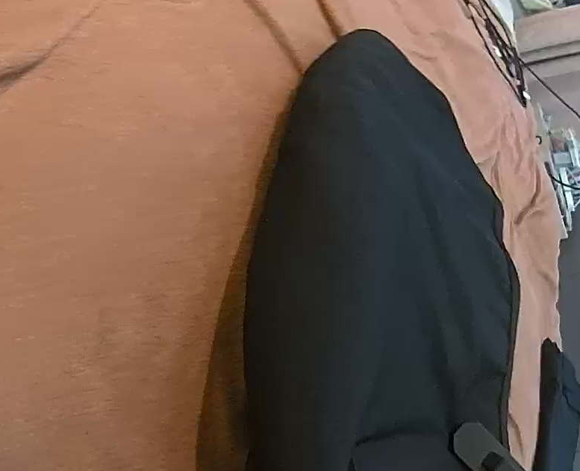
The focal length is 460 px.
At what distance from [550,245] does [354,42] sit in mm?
591

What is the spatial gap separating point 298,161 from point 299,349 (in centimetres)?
6.3

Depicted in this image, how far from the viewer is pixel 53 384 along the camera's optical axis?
0.311ft

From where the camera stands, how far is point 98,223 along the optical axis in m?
0.114

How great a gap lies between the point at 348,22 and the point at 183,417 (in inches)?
9.03

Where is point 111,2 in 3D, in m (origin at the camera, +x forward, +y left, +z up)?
(0.129, 0.056, 0.079)

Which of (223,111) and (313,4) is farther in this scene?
(313,4)

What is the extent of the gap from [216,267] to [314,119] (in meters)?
0.062

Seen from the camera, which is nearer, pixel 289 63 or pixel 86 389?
pixel 86 389

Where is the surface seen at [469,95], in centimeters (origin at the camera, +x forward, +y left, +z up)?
(46.0, -18.8, 15.9)

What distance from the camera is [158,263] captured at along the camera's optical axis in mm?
125

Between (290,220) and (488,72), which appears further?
(488,72)

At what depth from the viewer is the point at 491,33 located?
27.40 inches

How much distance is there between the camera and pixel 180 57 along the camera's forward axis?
0.146m

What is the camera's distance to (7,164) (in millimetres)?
98

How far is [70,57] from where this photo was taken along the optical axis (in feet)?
0.379

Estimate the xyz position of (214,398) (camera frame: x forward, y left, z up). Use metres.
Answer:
(0.129, 0.022, -0.047)

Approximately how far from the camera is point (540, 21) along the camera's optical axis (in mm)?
1334

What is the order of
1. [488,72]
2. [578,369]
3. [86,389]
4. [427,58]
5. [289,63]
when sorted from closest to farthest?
[86,389] → [289,63] → [427,58] → [488,72] → [578,369]

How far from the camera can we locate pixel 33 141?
104 millimetres

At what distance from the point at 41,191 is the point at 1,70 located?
36mm

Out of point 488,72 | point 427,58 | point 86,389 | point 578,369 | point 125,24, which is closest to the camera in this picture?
point 86,389

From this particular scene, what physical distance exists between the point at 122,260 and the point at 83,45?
0.216 feet
